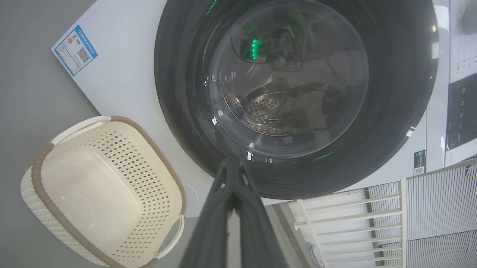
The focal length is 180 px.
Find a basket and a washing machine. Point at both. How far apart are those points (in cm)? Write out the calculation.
Basket: at (103, 194), depth: about 45.2 cm
Washing machine: at (285, 85), depth: about 39.1 cm
Gap across the image: about 50.7 cm
Depth gap = 45.2 - 39.1 = 6.1 cm
Total distance = sqrt(gap across the image^2 + depth gap^2) = sqrt(50.7^2 + 6.1^2) = 51.1 cm
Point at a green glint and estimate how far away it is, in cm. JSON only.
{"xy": [255, 44], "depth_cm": 35.8}
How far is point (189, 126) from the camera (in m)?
0.404
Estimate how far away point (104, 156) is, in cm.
45.5
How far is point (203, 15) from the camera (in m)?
0.315
